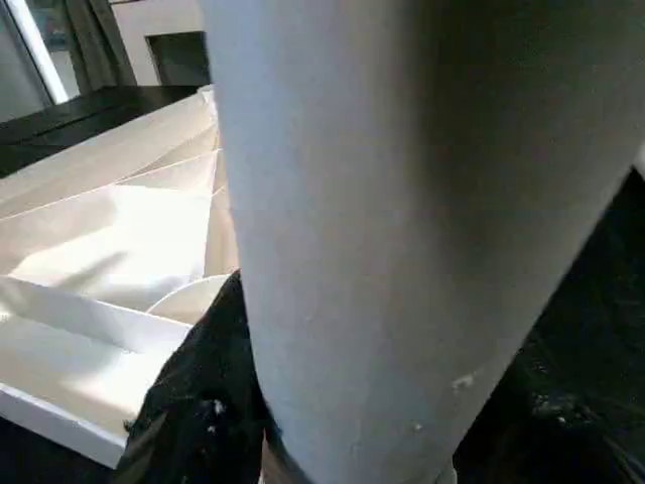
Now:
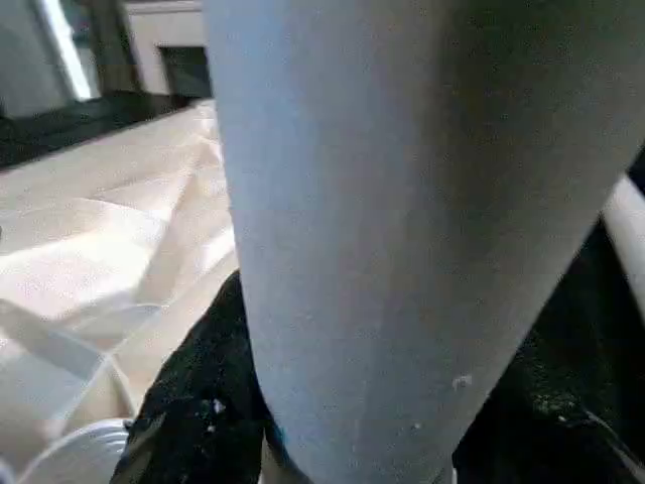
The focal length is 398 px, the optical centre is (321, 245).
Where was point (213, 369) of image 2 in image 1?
on the gripper
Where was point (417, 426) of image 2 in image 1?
on the gripper
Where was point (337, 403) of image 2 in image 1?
moved
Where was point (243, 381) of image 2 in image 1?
on the gripper
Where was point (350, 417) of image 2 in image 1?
moved
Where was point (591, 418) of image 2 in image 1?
on the gripper
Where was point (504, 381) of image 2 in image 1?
on the gripper
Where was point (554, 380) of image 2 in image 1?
on the gripper
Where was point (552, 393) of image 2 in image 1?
on the gripper
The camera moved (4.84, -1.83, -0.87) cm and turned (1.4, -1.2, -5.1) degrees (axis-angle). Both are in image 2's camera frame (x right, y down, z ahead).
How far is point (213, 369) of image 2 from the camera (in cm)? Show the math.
In image 1: it moves with the camera, so can't triangulate
Depth by eye ≈ 7.0 cm
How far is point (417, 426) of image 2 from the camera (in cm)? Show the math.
In image 1: it moves with the camera, so can't triangulate
Depth by eye ≈ 6.4 cm
